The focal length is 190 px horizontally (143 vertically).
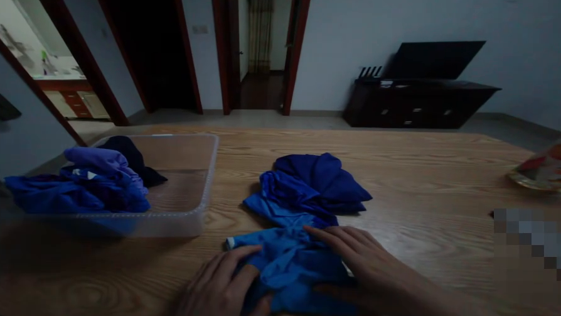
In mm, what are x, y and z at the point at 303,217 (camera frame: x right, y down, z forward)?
(41, 155, 396)

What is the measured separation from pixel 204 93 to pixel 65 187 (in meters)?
2.631

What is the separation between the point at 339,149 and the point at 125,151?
0.651 meters

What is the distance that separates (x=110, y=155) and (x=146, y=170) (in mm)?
182

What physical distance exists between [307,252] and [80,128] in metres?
3.818

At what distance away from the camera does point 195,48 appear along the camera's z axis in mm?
2056

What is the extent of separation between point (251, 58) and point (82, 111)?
513.1 centimetres

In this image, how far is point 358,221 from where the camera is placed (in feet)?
1.462

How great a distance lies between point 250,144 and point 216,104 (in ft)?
7.309

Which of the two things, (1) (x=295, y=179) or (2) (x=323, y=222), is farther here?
(1) (x=295, y=179)

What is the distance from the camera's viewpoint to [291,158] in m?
0.556

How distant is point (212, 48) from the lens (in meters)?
2.065

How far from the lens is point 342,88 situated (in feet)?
8.228

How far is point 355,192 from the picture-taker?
44.7cm

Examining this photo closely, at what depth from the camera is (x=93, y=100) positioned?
2138 millimetres

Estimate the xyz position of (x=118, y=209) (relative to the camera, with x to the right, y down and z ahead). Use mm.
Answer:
(-288, 124, 292)

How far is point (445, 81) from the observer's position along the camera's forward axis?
92.17 inches

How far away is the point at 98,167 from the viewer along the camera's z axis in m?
0.285

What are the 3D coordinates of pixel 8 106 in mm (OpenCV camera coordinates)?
(-1947, -493, 990)
